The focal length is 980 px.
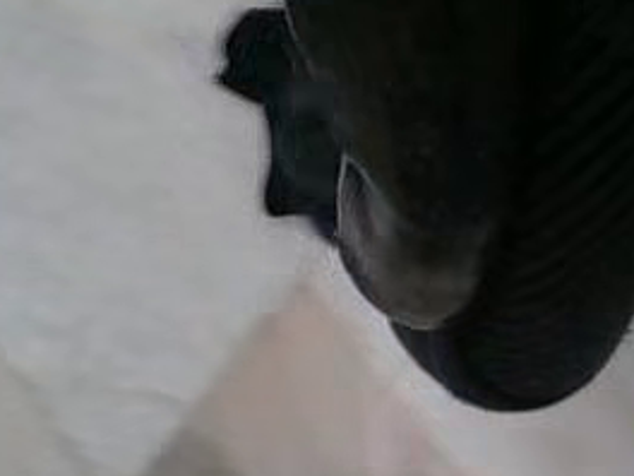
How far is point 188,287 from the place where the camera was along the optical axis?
0.72m

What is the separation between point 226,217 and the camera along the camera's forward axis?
0.70m

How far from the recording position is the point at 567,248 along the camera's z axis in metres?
0.07

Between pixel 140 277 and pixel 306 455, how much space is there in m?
0.17

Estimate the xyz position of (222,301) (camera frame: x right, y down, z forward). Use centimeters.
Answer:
(-6.5, 4.6, 70.8)

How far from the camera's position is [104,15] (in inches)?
28.14

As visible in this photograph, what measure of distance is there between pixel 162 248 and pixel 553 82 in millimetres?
670

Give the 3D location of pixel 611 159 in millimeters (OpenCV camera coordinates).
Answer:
(18, -5, 59)

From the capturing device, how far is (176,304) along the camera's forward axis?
721mm

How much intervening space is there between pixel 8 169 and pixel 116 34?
12.5 centimetres

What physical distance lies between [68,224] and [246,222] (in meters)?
0.13

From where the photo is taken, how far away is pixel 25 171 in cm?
74.1

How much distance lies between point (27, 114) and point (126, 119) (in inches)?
2.86

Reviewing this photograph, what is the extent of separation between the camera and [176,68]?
704 mm

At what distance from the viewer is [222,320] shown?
71.3cm

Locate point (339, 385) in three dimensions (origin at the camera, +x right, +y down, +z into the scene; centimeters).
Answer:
(1.7, 10.5, 69.2)

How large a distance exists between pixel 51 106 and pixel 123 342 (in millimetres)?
171

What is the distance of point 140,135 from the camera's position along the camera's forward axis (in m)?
0.71
